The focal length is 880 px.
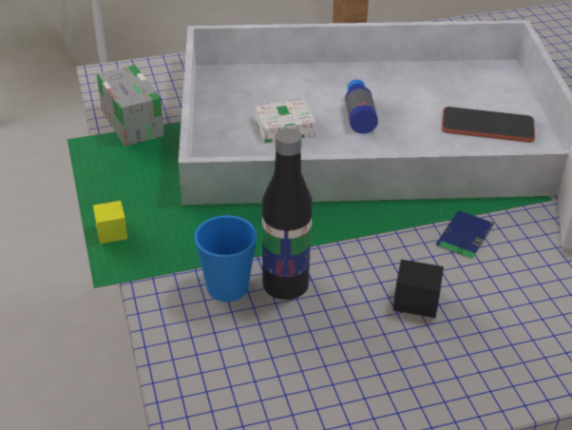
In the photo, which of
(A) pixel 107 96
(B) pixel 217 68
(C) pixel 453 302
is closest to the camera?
(C) pixel 453 302

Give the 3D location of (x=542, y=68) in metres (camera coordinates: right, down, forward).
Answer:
(0.424, -0.242, 1.451)

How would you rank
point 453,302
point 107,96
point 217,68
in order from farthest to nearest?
point 217,68, point 107,96, point 453,302

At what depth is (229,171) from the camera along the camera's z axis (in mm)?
1219

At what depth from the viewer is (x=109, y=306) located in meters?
2.207

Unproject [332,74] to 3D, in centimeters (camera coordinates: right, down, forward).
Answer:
(8.1, -24.6, 152.9)

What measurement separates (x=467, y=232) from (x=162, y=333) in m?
0.444

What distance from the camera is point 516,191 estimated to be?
1272mm

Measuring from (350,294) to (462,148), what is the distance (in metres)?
0.370

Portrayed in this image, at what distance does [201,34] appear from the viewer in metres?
1.511

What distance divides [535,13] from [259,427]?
1119mm

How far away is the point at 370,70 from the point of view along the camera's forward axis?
60.67 inches

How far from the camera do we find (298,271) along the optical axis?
1086 millimetres

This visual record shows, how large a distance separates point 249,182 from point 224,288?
0.662 ft

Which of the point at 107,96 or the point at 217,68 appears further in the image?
the point at 217,68

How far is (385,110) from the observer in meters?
1.443

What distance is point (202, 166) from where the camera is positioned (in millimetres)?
1211

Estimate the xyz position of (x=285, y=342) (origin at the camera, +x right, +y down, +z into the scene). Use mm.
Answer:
(-1, 153, 1056)

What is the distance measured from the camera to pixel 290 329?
1.073m

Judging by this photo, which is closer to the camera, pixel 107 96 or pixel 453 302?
pixel 453 302

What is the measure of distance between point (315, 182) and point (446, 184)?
0.614 feet

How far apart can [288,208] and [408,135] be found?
0.432 meters
